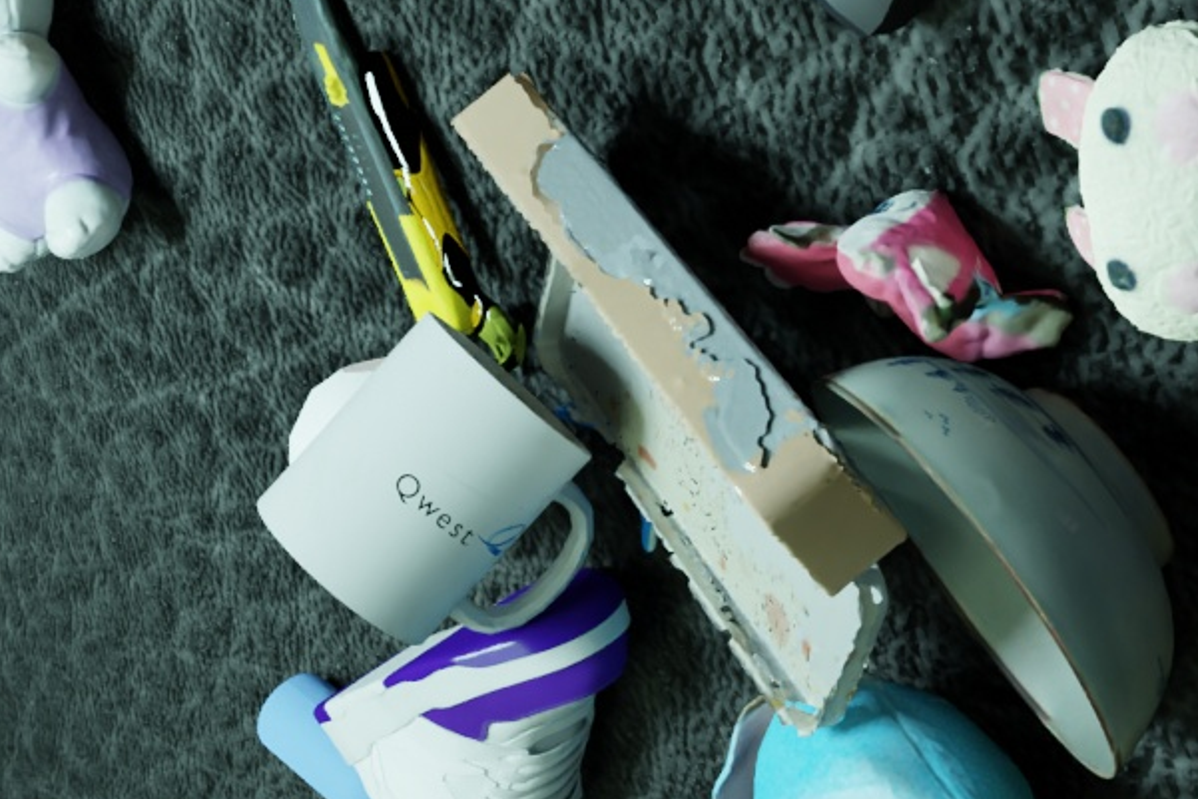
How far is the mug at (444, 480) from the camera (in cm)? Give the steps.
Opposite edges: (518, 381), (326, 590)
Actual span across the view ≈ 10.9 cm
Apparent span = √((518 − 326)² + (590 − 381)²) = 284 px
Focal length ≈ 1830 px
Distance from the camera = focal length × actual span ÷ apparent span = 1830 × 10.9 ÷ 284 = 70.2 cm
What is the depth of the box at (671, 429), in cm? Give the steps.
Opposite edges: (479, 96), (867, 667)
Actual span across the view ≈ 23.4 cm
Apparent span = √((867 − 479)² + (667 − 96)²) = 690 px
Distance from the camera = focal length × actual span ÷ apparent span = 1830 × 23.4 ÷ 690 = 62.1 cm
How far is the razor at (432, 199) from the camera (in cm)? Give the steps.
Opposite edges: (373, 55), (521, 366)
Actual span across the view ≈ 14.1 cm
Apparent span = √((521 − 373)² + (366 − 55)²) = 344 px
Distance from the camera = focal length × actual span ÷ apparent span = 1830 × 14.1 ÷ 344 = 75.0 cm
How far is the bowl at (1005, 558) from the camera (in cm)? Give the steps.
Opposite edges: (848, 367), (1133, 752)
Actual span across the view ≈ 14.3 cm
Apparent span = √((1133 − 848)² + (752 − 367)²) = 479 px
Distance from the camera = focal length × actual span ÷ apparent span = 1830 × 14.3 ÷ 479 = 54.6 cm
